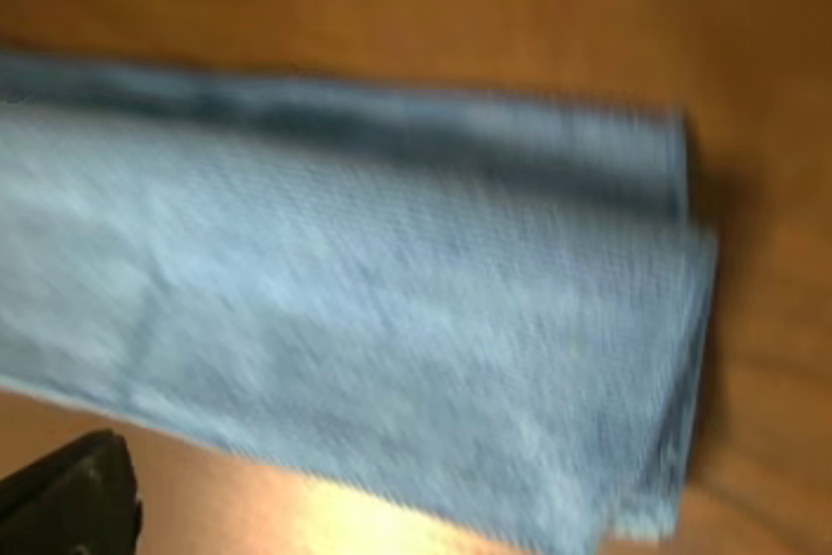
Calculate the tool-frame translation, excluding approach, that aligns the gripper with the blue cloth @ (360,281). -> 31 mm left, 29 mm down.
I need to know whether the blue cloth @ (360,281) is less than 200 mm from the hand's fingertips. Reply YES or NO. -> YES.
